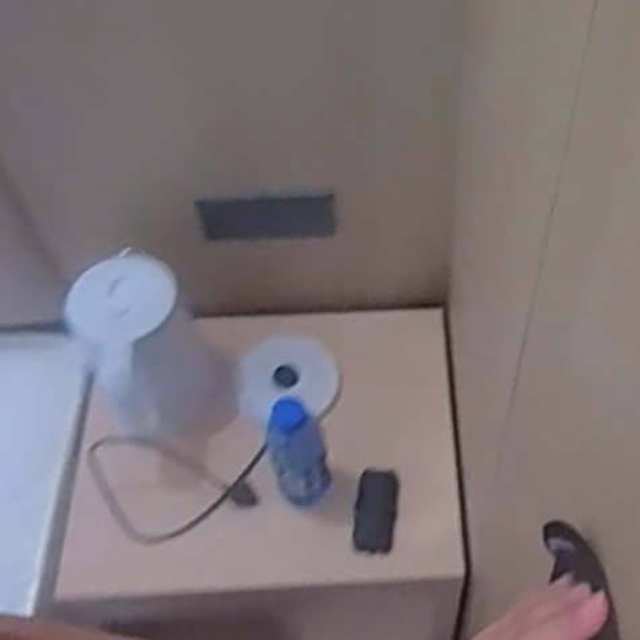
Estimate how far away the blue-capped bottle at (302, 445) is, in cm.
94.9
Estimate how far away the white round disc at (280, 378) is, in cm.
109.2
